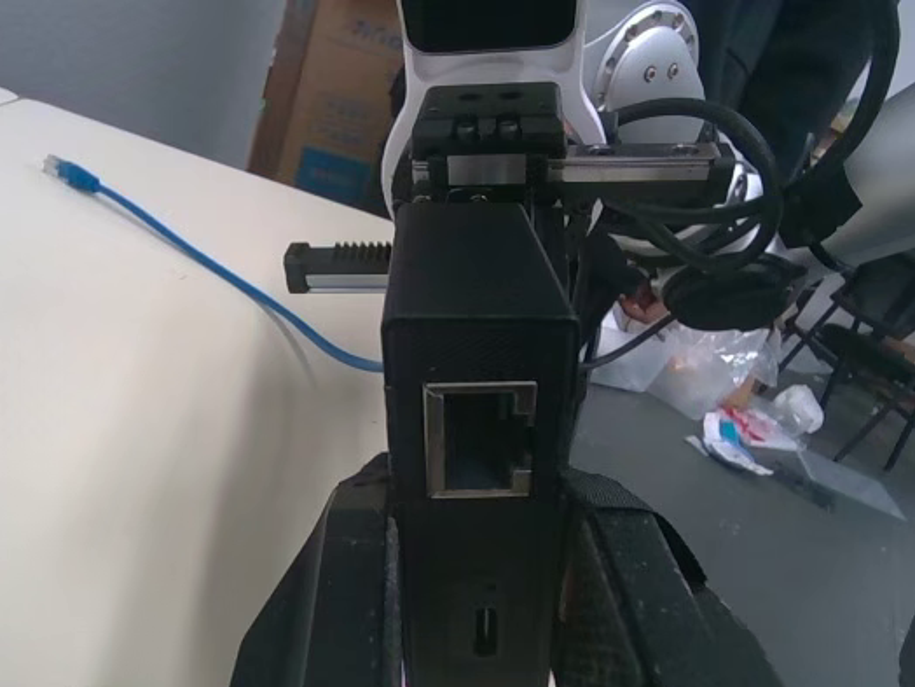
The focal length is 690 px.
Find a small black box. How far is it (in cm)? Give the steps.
Location: (479, 327)
Edge pixels: (390, 454), (566, 454)
Apparent size = 566 − 390 = 176 px
Physical size ≈ 2.1 cm
Distance from the camera = focal length × physical size ÷ apparent size = 690 × 2.1 ÷ 176 = 8.2 cm
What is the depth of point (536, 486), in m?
0.081
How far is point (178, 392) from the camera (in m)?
0.295
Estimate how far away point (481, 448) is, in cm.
8.1
